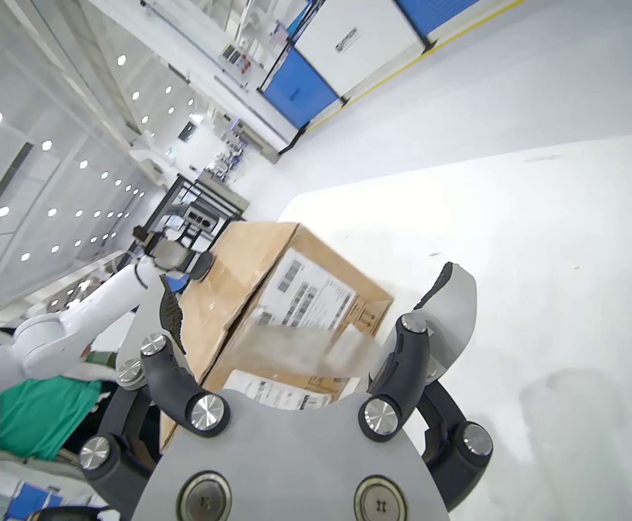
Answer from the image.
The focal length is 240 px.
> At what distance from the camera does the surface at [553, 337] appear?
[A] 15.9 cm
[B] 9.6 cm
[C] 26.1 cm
[A]
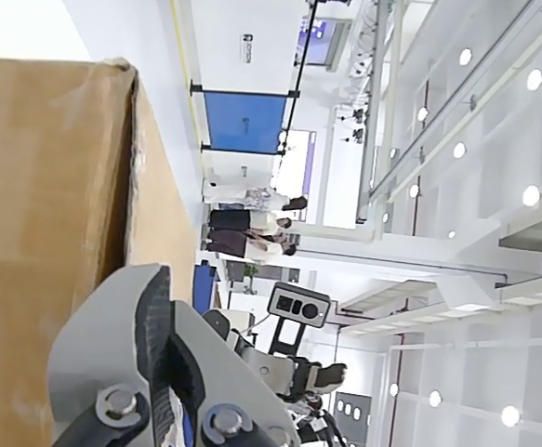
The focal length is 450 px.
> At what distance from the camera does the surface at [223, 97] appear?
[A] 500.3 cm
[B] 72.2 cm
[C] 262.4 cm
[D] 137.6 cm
[A]
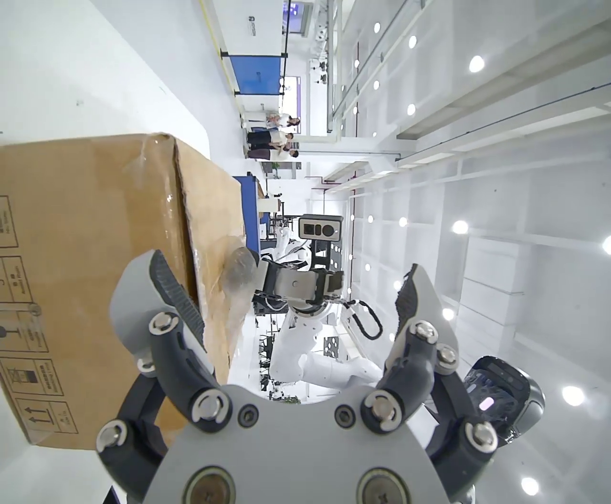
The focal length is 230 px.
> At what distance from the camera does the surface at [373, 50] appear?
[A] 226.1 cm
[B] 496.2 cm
[B]
